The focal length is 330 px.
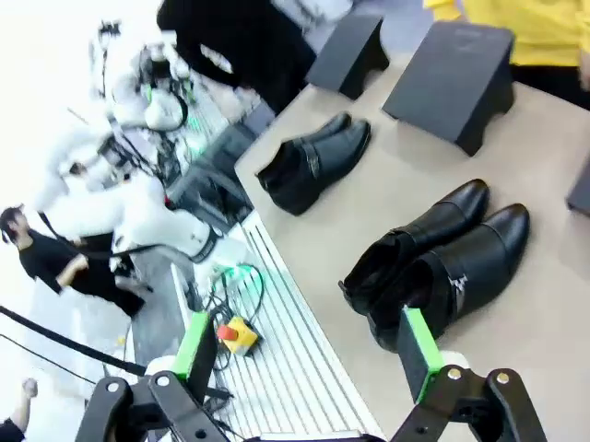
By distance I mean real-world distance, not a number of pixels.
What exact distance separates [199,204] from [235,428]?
5.943 feet

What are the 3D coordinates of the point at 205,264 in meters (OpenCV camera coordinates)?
(-0.278, 0.114, 1.000)

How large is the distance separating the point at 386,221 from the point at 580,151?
362 mm

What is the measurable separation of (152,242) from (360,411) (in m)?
0.670

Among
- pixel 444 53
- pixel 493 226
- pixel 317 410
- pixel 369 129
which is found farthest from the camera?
pixel 369 129

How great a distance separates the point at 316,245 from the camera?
0.666 meters

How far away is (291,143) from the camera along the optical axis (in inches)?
28.06

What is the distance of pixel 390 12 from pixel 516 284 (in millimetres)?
3501

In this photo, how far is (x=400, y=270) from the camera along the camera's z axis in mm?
408

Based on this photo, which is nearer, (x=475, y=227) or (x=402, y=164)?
(x=475, y=227)

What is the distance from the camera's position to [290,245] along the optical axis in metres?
0.718

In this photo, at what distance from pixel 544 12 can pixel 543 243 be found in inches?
18.25

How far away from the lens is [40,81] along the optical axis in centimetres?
288.6

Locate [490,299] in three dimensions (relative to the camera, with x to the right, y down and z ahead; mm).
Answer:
(256, 95, 380)

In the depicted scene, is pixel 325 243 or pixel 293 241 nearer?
pixel 325 243

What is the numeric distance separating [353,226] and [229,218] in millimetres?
1650

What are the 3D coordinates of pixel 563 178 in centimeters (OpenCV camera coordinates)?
(39.7, -7.3, 37.8)

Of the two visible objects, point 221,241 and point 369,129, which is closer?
point 369,129

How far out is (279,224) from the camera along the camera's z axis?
30.81 inches

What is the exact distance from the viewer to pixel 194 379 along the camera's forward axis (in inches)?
4.37

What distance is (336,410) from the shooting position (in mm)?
588

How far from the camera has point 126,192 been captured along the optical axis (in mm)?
841

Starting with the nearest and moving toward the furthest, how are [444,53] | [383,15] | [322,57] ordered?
1. [444,53]
2. [322,57]
3. [383,15]
